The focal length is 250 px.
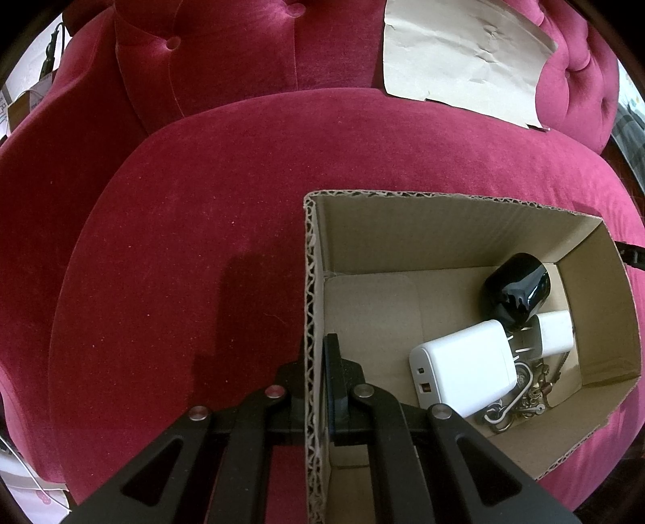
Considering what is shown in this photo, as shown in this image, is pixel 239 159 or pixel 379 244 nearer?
pixel 379 244

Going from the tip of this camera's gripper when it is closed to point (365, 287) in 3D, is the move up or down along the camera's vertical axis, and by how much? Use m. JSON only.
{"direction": "up", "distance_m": 0.029}

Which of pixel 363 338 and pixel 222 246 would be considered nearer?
pixel 363 338

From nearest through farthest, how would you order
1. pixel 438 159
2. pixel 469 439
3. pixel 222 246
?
pixel 469 439 < pixel 222 246 < pixel 438 159

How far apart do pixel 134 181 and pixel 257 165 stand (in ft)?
0.539

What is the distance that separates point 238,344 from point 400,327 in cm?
9.3

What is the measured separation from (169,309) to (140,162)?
0.764 ft

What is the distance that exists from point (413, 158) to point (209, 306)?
0.660 feet

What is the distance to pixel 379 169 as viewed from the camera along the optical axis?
18.5cm

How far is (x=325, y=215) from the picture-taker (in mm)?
99

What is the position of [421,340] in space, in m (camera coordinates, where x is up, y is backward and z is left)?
(-0.035, -0.128, -0.058)

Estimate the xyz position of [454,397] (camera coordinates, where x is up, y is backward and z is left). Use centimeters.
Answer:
(-5.3, -8.9, -6.0)

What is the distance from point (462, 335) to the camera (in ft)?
0.337

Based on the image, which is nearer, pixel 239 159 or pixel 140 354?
pixel 140 354

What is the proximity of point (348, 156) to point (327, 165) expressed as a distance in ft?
0.067

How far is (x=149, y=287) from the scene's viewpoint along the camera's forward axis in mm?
153

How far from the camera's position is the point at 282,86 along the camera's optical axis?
280 mm

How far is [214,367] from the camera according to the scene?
5.02 inches

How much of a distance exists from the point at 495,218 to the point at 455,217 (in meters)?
0.024

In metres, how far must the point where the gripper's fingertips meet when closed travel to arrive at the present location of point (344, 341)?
0.014

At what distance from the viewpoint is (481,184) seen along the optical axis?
176mm

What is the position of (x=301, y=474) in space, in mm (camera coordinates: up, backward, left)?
(-103, -100, 9)

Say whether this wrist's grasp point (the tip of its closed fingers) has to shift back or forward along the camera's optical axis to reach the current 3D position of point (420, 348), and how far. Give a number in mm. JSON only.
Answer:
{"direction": "back", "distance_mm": 24}

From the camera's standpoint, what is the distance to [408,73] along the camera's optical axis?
23.0 centimetres

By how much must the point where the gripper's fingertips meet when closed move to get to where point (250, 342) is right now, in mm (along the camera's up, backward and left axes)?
(-2, -2, 38)

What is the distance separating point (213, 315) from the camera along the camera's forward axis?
14.1 cm

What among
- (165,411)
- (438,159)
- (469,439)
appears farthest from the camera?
(438,159)
